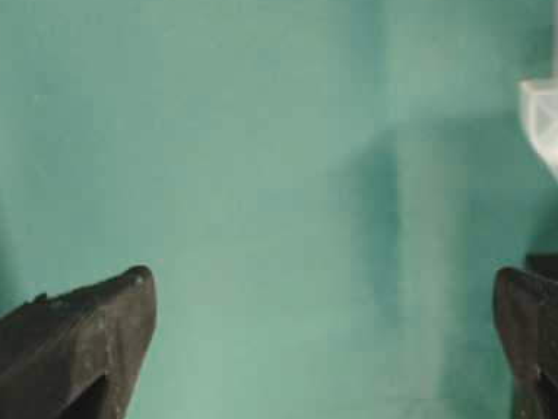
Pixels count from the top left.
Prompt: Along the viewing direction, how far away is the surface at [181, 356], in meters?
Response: 0.421 m

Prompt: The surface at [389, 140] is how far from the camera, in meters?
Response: 0.382 m

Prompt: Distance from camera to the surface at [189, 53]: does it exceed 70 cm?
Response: no

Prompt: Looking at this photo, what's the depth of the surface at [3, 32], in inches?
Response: 14.0 in

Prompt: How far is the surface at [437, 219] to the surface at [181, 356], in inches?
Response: 5.1 in

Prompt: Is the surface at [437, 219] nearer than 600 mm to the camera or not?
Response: yes

